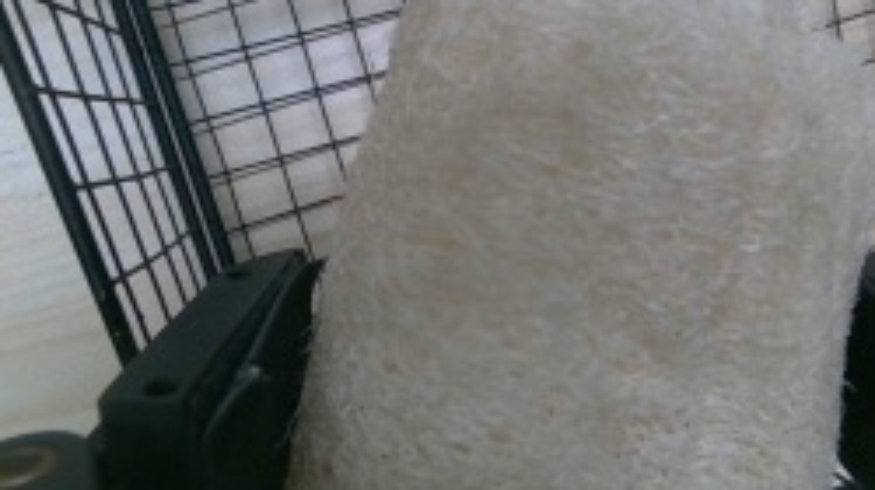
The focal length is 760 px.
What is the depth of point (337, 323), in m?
0.08
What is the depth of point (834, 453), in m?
0.08
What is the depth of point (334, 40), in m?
0.18
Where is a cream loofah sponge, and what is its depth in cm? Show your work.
Position in the image: (589, 320)
Endpoints: (317, 293), (843, 342)
Apparent size = √((843 − 317)² + (342 − 293)²) = 528 px
Real size ≈ 5.6 cm
Distance = focal length × real size / apparent size = 760 × 5.6 / 528 = 8.1 cm
